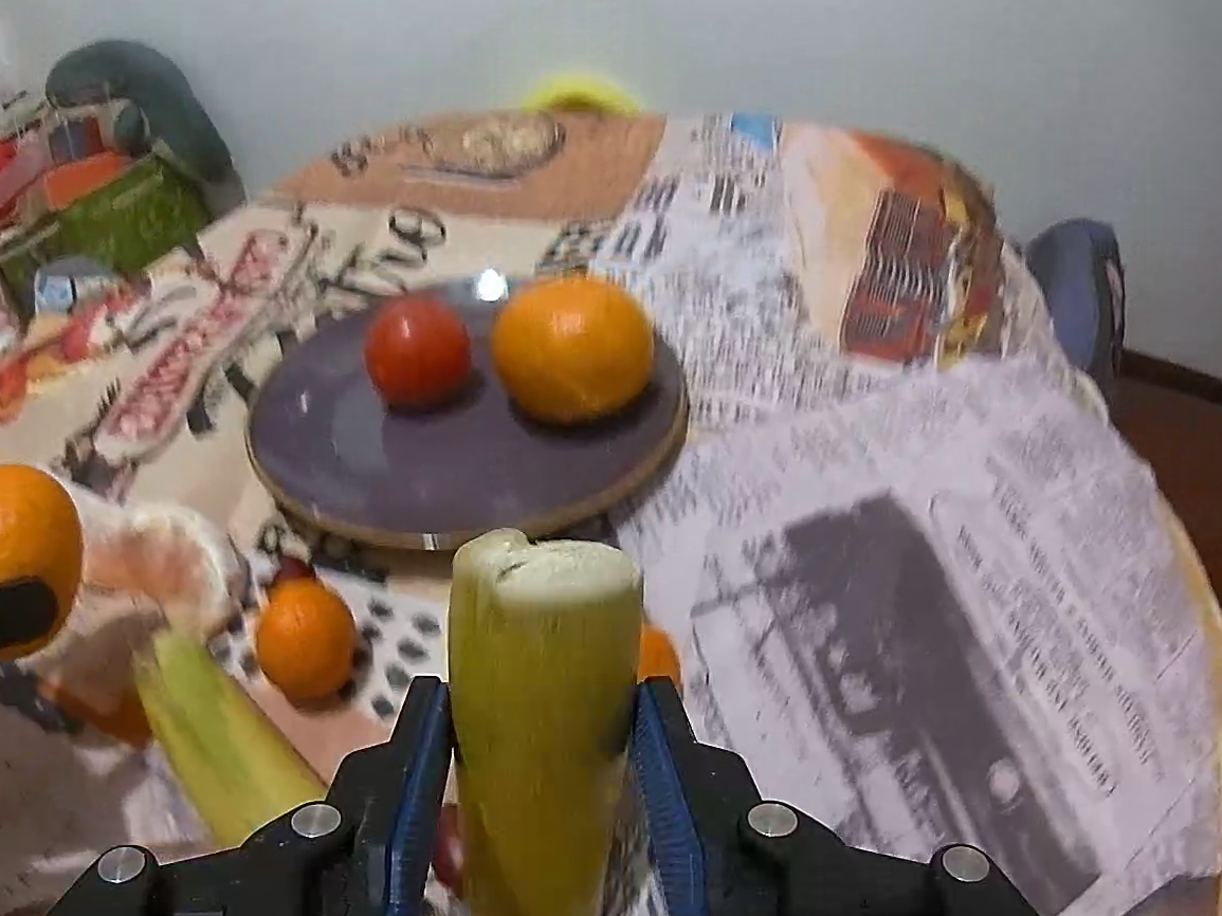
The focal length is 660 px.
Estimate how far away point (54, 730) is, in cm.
20.0
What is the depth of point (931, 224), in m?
0.380
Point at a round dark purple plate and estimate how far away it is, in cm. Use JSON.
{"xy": [363, 471], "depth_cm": 26.9}
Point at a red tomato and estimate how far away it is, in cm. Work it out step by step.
Location: (416, 342)
Edges: (364, 353), (470, 353)
Size in the image = 470 - 364 = 106 px
Real size ≈ 4.7 cm
Distance from the camera = focal length * real size / size in the image = 660 * 4.7 / 106 = 29.3 cm
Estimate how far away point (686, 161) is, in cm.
46.6
